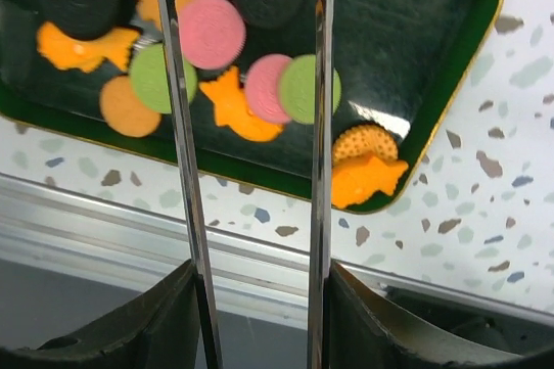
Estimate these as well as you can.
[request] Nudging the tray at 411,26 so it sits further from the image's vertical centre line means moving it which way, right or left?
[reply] right
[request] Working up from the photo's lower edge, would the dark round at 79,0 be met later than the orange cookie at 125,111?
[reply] yes
